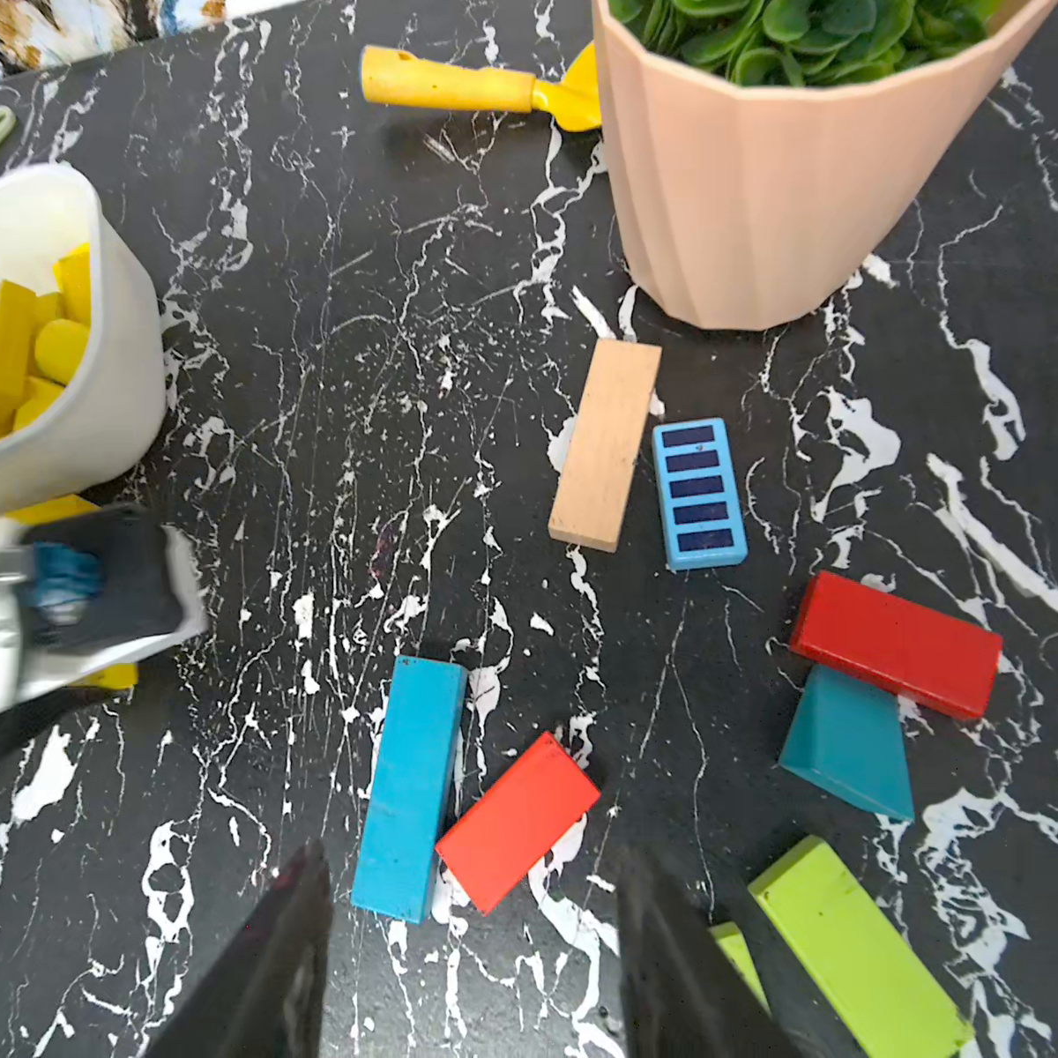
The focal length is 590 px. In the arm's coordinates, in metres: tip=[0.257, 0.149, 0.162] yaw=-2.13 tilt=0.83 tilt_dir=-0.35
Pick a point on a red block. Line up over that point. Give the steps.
Red block: at (518, 826)
Going straight down, the gripper lands at: (557, 813)
Error right in the picture ≈ -0.014 m
Error up in the picture ≈ -0.004 m
Picture right, in the arm's axes = (cos(yaw), sin(yaw)) = (cos(-2.13), sin(-2.13)) = (-0.531, -0.848)
Picture up, in the arm's axes = (-sin(yaw), cos(yaw)) = (0.848, -0.531)
Move = error right × picture right + error up × picture up = -0.014 × (-0.531, -0.848) + (-0.004) × (0.848, -0.531) = (0.004, 0.014) m
Goal = tip + move = (0.257, 0.149) + (0.004, 0.014) = (0.261, 0.163) m
Length of the move = √(0.004² + 0.014²) = 0.015 m
Lined up before moving (within 0.02 m)? 0.015 < 0.02, so yes
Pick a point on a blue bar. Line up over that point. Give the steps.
Blue bar: at (408, 786)
Going straight down, the gripper lands at: (557, 813)
Error right in the picture ≈ -0.057 m
Error up in the picture ≈ 0.009 m
Picture right, in the arm's axes = (cos(yaw), sin(yaw)) = (cos(-2.13), sin(-2.13)) = (-0.531, -0.848)
Picture up, in the arm's axes = (-sin(yaw), cos(yaw)) = (0.848, -0.531)
Move = error right × picture right + error up × picture up = -0.057 × (-0.531, -0.848) + 0.009 × (0.848, -0.531) = (0.038, 0.044) m
Goal = tip + move = (0.257, 0.149) + (0.038, 0.044) = (0.295, 0.193) m
Length of the move = √(0.038² + 0.044²) = 0.058 m
Lined up before moving (within 0.02 m)? 0.058 ≥ 0.02, so no
